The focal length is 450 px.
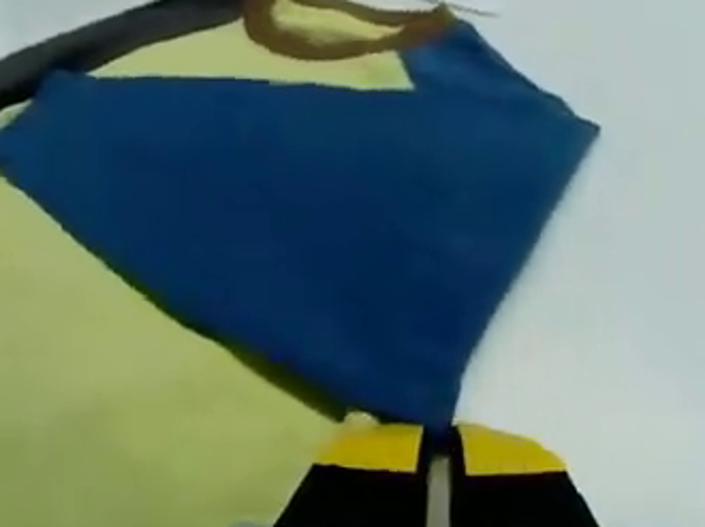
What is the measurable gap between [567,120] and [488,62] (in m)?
0.054

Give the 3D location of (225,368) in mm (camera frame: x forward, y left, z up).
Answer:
(142, 42, -34)

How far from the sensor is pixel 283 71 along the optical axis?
22.2 centimetres

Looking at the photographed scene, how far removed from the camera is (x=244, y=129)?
0.615 ft

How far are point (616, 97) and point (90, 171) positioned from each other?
0.878 ft

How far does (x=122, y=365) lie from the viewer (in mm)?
147

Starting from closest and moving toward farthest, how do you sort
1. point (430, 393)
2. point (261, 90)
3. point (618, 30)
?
1. point (430, 393)
2. point (261, 90)
3. point (618, 30)

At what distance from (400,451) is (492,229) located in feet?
0.277

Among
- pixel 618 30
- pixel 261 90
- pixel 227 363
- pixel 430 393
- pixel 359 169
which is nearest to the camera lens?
pixel 430 393

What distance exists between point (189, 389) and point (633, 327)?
14.9 cm

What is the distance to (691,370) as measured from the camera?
4.69 inches

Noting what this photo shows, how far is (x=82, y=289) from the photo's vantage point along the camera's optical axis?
0.166 meters

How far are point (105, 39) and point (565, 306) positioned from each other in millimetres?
346

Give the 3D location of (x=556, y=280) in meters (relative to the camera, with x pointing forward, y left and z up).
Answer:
(0.145, -0.069, -0.007)

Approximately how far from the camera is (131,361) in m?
0.148

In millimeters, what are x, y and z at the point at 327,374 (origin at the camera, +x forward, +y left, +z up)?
(130, 8, -32)

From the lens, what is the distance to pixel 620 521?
100 millimetres

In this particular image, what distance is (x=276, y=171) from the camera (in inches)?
6.74

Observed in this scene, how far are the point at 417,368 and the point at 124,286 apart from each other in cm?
11.6

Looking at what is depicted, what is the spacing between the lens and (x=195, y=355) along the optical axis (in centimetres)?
14.6

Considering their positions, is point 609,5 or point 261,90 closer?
point 261,90

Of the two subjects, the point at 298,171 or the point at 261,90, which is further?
the point at 261,90

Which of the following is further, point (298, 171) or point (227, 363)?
point (298, 171)
